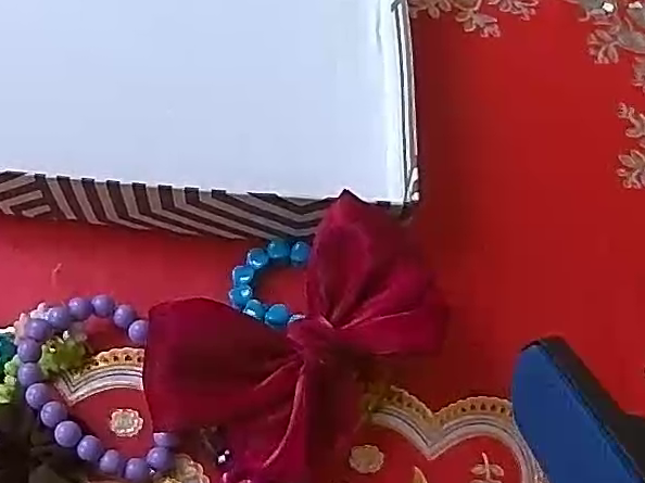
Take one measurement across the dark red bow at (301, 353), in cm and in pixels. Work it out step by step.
Physical span ≈ 10.3 cm
Opposite edges: (172, 431), (432, 276)
Span in pixels = √((432 - 172)² + (431 - 276)²) = 303 px
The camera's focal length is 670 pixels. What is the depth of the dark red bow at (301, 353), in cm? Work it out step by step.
Distance from the camera = focal length × physical span / span in pixels = 670 × 10.3 / 303 = 22.8 cm
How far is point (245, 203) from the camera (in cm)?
25.0
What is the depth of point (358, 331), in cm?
21.3
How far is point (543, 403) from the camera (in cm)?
9.8
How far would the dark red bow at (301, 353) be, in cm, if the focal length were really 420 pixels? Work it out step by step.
Distance from the camera = focal length × physical span / span in pixels = 420 × 10.3 / 303 = 14.3 cm
